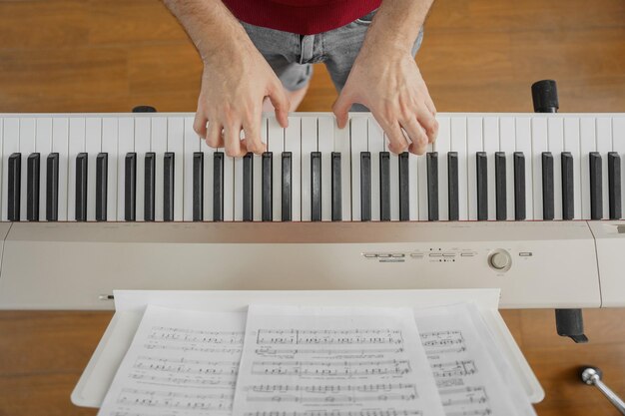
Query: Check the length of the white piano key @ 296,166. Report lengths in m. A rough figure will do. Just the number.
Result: 0.15
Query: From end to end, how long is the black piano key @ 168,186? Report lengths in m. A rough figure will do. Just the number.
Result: 0.10
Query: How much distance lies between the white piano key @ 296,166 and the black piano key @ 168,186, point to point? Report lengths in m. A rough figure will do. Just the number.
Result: 0.18
